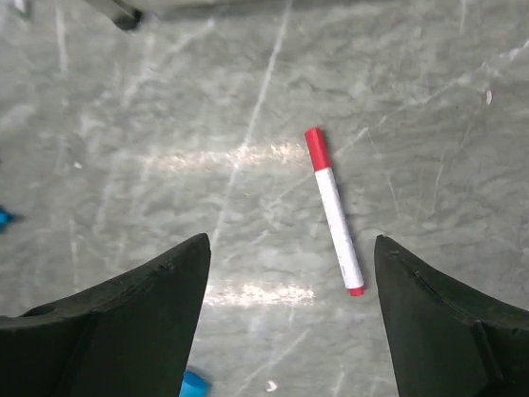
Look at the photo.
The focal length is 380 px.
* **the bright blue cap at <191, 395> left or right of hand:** left
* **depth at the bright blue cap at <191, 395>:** 0.289 m
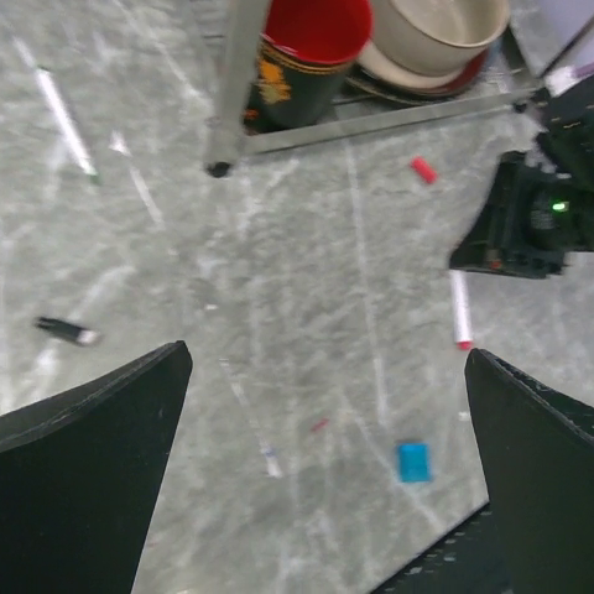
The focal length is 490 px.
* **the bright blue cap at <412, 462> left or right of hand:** right
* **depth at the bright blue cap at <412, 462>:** 0.402 m
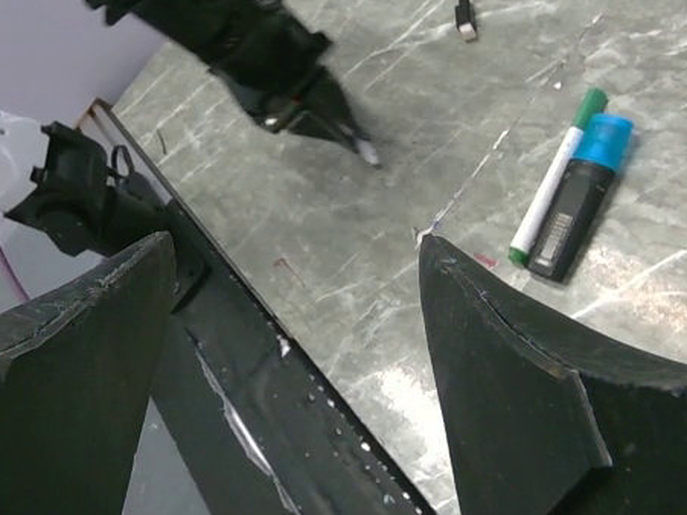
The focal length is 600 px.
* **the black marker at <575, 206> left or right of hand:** right
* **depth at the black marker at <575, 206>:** 0.347 m
